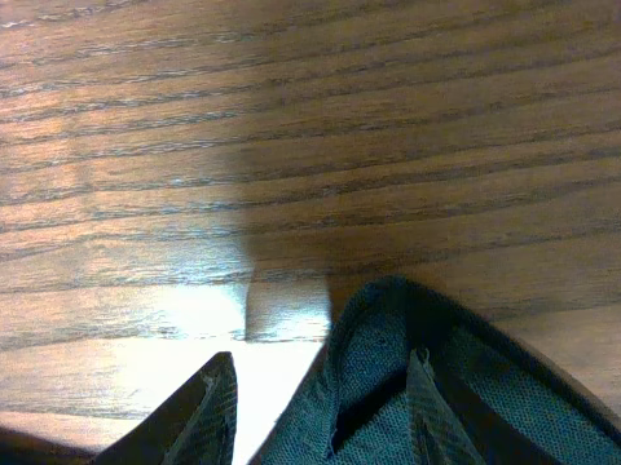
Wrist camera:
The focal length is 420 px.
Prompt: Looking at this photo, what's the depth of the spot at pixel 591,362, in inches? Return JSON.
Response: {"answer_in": 4.1}

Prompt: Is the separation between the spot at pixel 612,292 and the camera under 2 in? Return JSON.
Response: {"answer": false}

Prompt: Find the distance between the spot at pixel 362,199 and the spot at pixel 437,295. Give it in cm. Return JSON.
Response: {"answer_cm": 3.0}

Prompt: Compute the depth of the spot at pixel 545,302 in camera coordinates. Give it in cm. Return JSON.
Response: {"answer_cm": 10.0}

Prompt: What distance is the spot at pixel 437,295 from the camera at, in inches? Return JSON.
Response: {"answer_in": 4.0}

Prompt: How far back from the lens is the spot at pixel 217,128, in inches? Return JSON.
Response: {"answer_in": 3.8}

